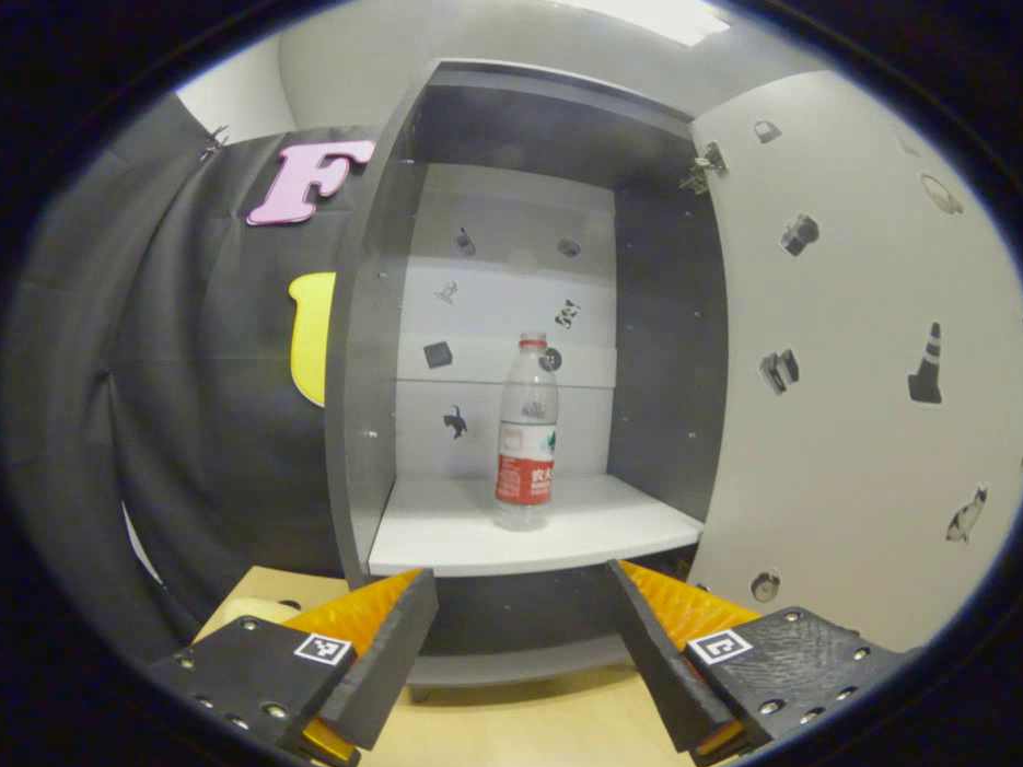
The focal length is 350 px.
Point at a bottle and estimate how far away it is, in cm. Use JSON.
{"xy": [532, 390], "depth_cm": 35.4}
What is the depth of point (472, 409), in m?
0.552
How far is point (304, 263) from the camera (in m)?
0.592
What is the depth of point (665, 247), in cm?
43.2
